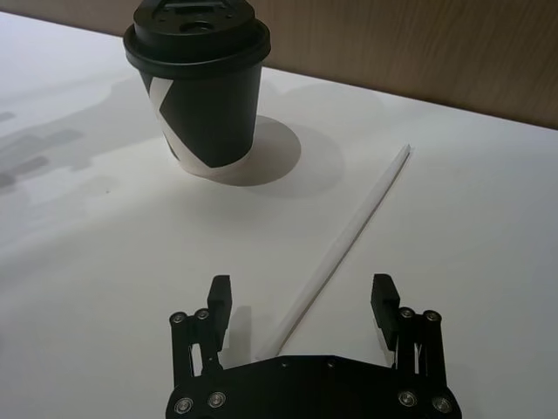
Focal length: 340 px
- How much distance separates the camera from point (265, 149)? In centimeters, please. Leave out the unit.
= 29.3
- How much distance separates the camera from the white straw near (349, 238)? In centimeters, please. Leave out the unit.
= 23.7
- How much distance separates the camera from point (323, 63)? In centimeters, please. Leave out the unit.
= 36.7
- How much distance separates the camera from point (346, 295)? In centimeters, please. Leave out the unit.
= 20.9
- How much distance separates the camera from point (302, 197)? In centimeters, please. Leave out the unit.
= 25.9
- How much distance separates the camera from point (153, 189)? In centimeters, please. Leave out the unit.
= 25.6
